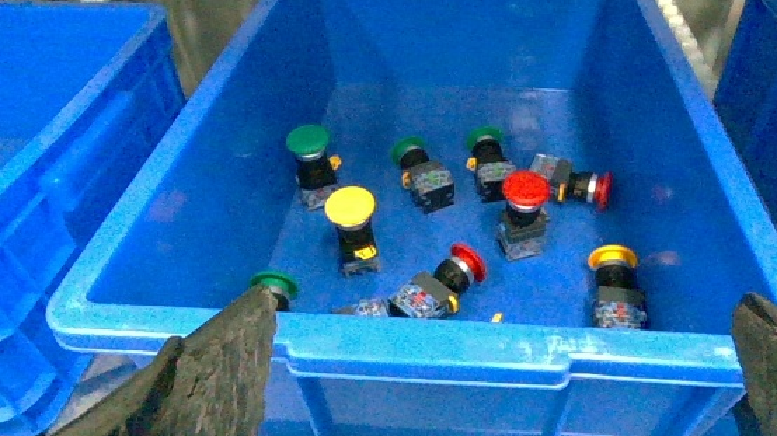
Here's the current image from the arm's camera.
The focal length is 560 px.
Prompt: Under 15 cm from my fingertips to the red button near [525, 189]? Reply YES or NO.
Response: NO

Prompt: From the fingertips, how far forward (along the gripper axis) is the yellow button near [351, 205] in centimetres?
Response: 31.0 cm

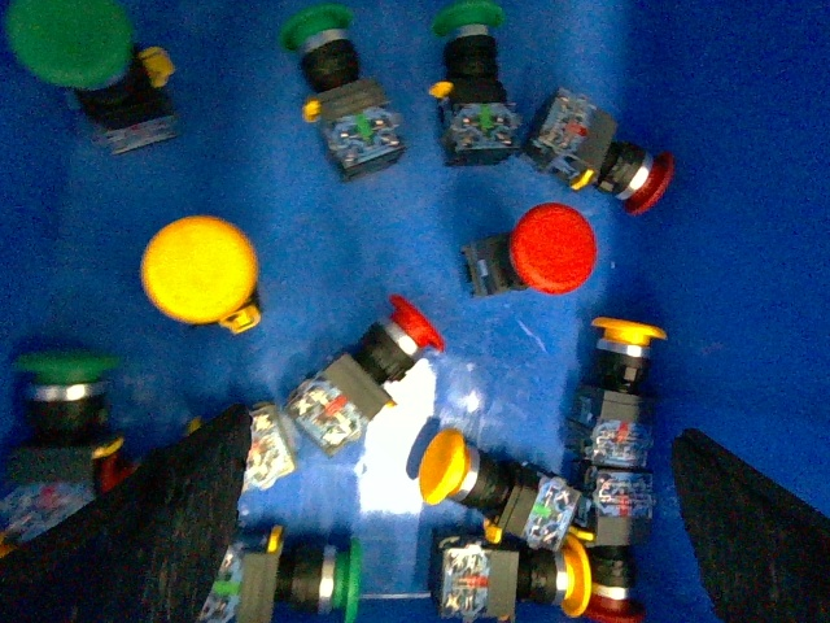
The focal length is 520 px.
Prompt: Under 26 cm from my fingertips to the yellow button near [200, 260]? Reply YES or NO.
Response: YES

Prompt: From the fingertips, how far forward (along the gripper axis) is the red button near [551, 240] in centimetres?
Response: 12.7 cm

